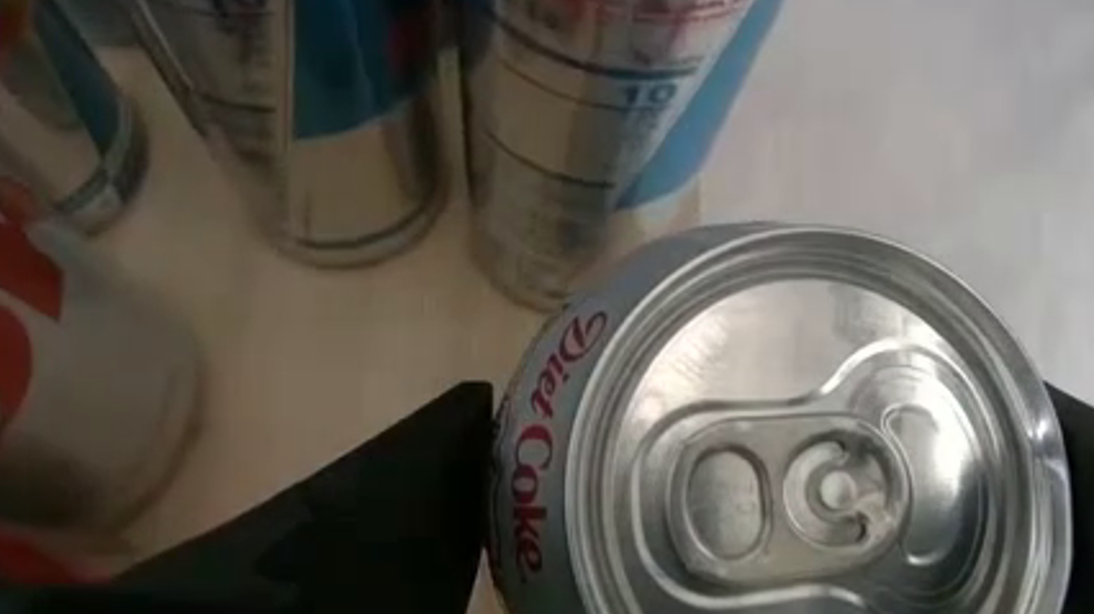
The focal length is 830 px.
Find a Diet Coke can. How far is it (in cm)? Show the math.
Pixel: (779, 484)
Opposite edges: (491, 473), (1067, 473)
Span in pixels = 1067 - 491 = 576 px
Physical span ≈ 6.0 cm
Depth = focal length * physical span / span in pixels = 830 * 6.0 / 576 = 8.6 cm
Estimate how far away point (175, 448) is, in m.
0.18
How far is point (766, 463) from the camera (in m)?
0.08
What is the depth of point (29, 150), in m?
0.17
